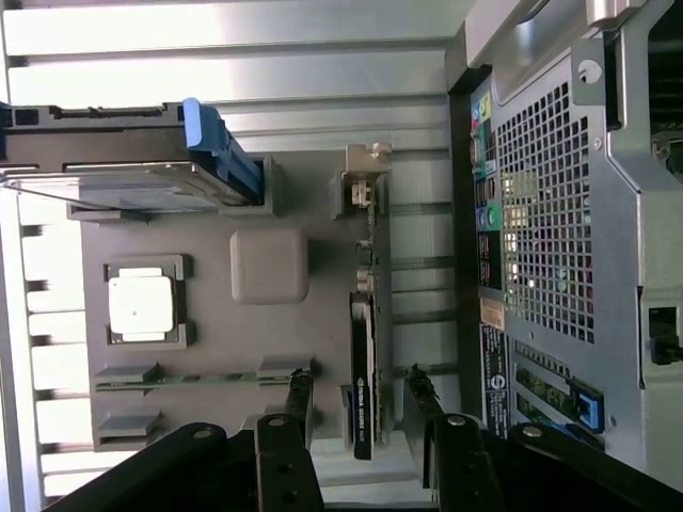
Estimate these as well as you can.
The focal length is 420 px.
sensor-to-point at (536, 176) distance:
208 mm.
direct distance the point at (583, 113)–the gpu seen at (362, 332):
143 mm.
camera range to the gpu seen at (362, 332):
227 mm.
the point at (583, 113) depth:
167 mm.
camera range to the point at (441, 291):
309 mm.
